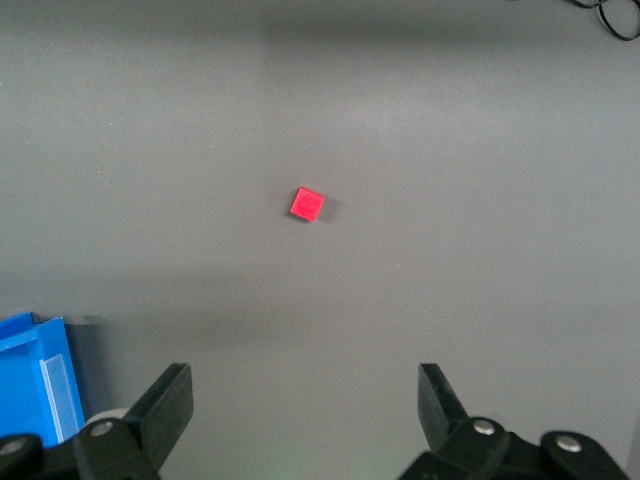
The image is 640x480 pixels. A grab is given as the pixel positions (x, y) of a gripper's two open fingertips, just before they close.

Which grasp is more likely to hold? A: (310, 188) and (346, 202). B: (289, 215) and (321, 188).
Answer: B

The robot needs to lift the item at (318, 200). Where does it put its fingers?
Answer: [[289, 195], [325, 211]]

